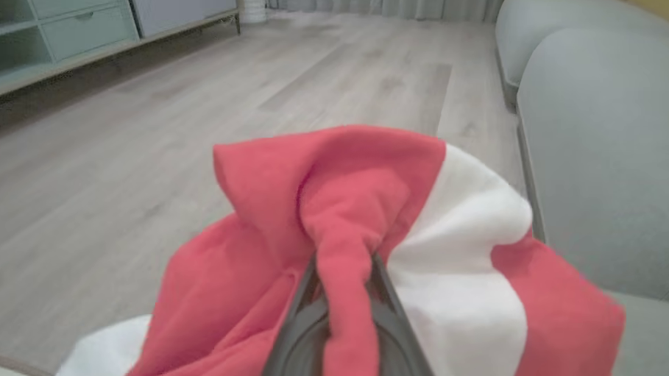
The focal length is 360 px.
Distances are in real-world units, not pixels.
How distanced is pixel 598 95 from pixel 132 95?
1.72 meters

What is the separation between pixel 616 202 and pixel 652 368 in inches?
13.40

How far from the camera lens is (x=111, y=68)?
199.1 centimetres

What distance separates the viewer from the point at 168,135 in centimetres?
131.7

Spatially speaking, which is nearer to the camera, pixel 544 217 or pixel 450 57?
pixel 544 217

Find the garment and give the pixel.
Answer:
[351,215]

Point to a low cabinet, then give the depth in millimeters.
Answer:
(20, 31), 1417 millimeters

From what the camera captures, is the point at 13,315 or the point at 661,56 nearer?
the point at 13,315

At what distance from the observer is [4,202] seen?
97.5 cm

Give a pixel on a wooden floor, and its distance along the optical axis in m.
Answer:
(94, 134), 1.326 m

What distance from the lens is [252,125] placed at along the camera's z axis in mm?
1381

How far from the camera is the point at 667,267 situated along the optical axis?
36.0cm

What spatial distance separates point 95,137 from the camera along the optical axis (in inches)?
51.02

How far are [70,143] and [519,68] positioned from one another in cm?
163.8

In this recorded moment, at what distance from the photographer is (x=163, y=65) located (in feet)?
6.64

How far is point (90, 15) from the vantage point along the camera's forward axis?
1.58 m

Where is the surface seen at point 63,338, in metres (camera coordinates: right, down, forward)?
(-0.487, 0.268, 0.618)

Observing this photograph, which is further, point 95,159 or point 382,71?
point 382,71

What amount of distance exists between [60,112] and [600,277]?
1845mm

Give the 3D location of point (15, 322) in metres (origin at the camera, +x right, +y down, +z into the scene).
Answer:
(-0.600, 0.251, 0.645)
